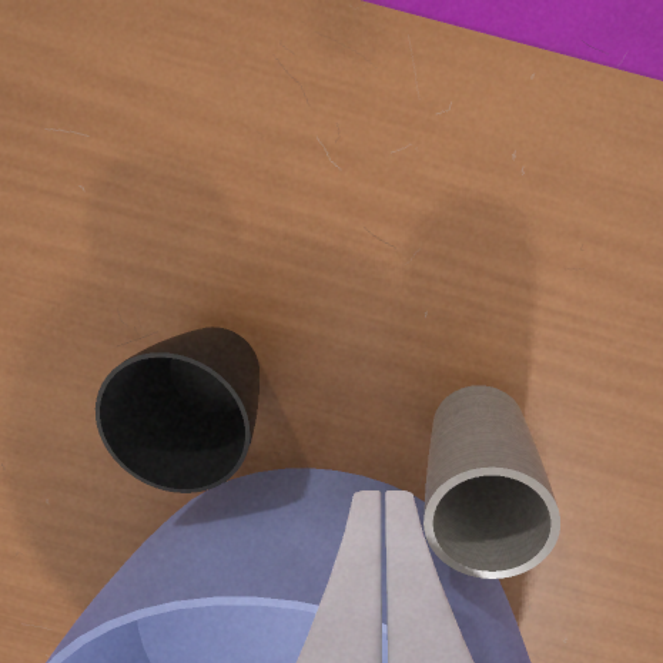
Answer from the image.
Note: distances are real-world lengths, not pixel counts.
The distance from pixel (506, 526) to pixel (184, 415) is 12 cm.
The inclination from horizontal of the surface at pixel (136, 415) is 80°.
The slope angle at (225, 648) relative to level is 0°.
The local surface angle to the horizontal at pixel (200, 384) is 0°.
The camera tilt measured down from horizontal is 68°.
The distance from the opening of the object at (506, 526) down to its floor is 6 cm.
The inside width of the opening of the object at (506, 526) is 3 cm.
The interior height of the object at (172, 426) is 4 cm.
